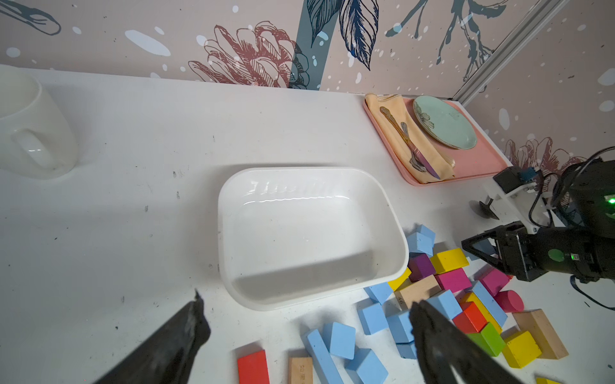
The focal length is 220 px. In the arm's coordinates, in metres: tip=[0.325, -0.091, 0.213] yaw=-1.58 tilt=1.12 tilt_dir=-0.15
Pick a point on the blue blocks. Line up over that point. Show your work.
Blue blocks: pixel (339, 338)
Where the gripper would land: (257, 339)
Gap right in the image: about 0.090 m
Gap up in the image: about 0.000 m
Image right, in the arm's axes = (cos(yaw), sin(yaw)) = (cos(-1.58), sin(-1.58)) = (-0.009, -1.000)
Image up, in the arm's axes = (-sin(yaw), cos(yaw)) = (1.000, -0.009)
Move = gap right * image right + gap up * image up = 0.090 * (-0.009, -1.000) + 0.000 * (1.000, -0.009) = (-0.001, -0.090) m
New position = tip + move = (0.325, -0.091) + (-0.001, -0.090) = (0.324, -0.181) m
Length of the move = sqrt((-0.001)^2 + (-0.090)^2) = 0.090 m
Lined up before moving (within 0.02 m)? 0.090 >= 0.02, so no
